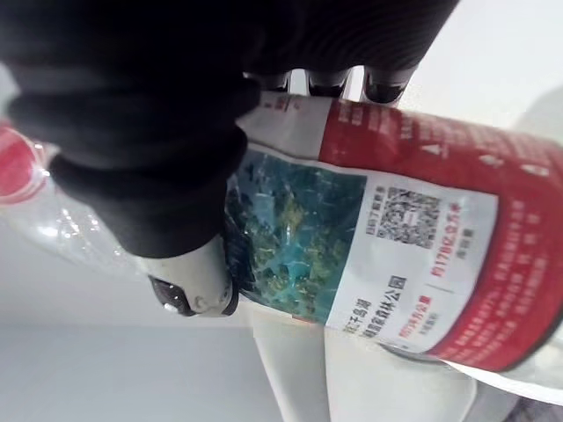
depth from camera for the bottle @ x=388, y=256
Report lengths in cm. 7.2
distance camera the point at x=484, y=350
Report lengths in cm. 8.0
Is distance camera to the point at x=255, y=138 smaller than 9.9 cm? Yes
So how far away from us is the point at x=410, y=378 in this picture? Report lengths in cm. 50.5
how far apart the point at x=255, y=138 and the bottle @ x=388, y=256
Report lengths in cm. 5.0
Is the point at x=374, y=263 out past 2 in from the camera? Yes
